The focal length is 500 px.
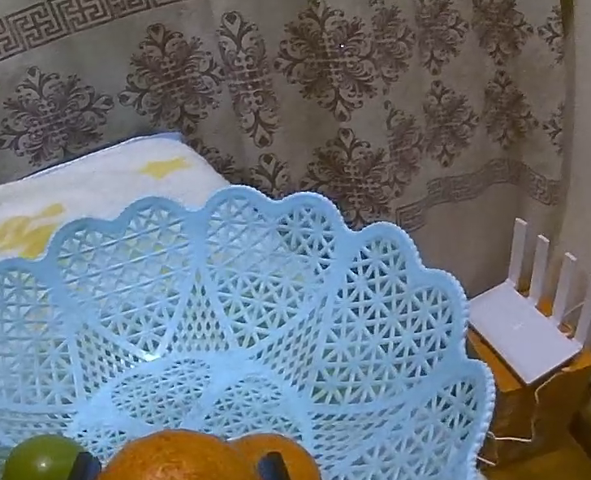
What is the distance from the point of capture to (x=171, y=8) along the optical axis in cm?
53.9

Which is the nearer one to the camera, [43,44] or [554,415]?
[43,44]

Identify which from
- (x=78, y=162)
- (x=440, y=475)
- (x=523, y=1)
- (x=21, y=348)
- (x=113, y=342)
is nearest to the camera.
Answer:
(x=440, y=475)

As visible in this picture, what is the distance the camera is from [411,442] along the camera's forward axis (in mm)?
147

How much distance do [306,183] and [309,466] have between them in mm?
529

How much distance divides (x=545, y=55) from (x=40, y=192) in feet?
2.495

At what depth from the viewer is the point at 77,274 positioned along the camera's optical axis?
226mm

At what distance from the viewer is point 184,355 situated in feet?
0.733

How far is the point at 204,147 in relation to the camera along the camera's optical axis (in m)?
0.625

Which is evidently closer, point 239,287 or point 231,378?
point 231,378

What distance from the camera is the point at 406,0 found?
651 mm

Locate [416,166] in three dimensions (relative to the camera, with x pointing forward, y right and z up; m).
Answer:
(0.757, 0.190, 0.118)

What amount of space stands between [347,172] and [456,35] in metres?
0.338

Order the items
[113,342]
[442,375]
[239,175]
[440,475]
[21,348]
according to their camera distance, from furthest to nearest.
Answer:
[239,175]
[113,342]
[21,348]
[442,375]
[440,475]

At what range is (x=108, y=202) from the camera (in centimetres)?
36.8

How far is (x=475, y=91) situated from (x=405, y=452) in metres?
0.775

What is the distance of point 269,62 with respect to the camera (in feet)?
1.716

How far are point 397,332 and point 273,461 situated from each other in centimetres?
8.9

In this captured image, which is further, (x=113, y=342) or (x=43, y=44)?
(x=43, y=44)

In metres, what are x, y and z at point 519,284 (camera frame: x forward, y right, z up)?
(0.946, 0.461, -0.068)

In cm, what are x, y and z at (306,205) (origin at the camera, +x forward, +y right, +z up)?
(22.4, 0.5, 1.6)

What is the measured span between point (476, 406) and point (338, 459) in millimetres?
63

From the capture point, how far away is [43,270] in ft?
0.712
